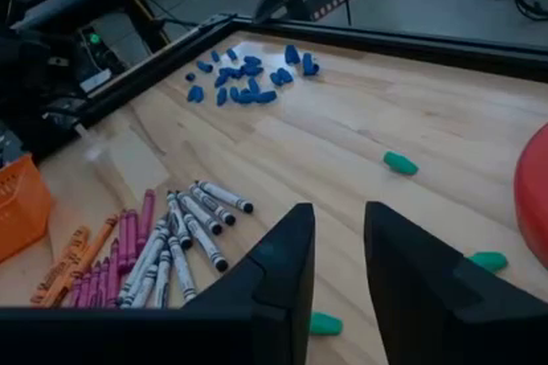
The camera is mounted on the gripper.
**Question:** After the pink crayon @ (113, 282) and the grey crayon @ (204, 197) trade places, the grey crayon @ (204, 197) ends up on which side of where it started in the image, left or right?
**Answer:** Left.

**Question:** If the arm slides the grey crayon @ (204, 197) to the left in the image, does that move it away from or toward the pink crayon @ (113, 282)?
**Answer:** Toward.

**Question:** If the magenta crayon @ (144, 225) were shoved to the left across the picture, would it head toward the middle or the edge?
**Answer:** The edge.

